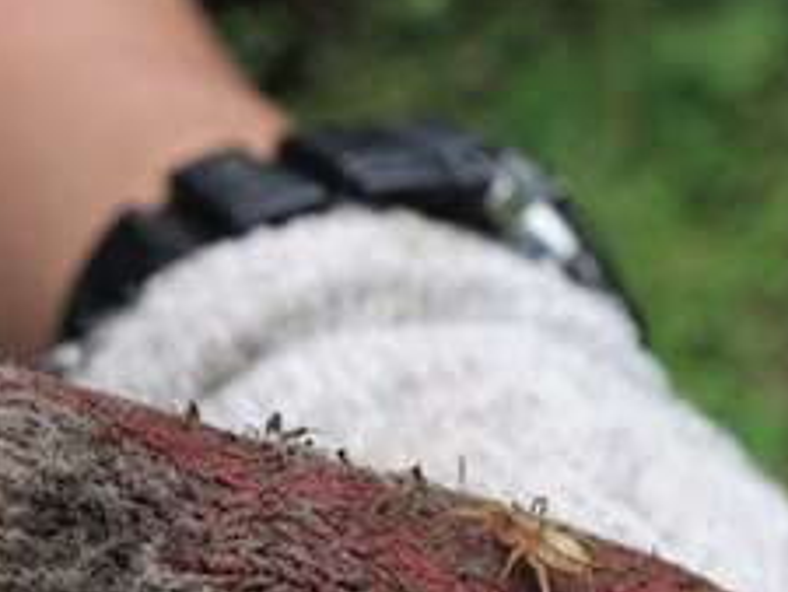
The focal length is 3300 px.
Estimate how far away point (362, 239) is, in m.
0.354
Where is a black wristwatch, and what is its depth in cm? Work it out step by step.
Location: (348, 180)
Endpoints: (103, 236), (558, 187)
Apparent size = √((558 - 103)² + (236 - 187)²) = 458 px
Physical size ≈ 5.1 cm
Distance from the camera = focal length · physical size / apparent size = 3300 · 5.1 / 458 = 36.7 cm
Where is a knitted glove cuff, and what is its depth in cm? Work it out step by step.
Location: (334, 299)
Endpoints: (89, 341), (607, 299)
Apparent size = √((607 - 89)² + (341 - 299)²) = 520 px
Physical size ≈ 5.5 cm
Distance from the camera = focal length · physical size / apparent size = 3300 · 5.5 / 520 = 34.9 cm
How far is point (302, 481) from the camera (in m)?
0.297
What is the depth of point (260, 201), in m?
0.359
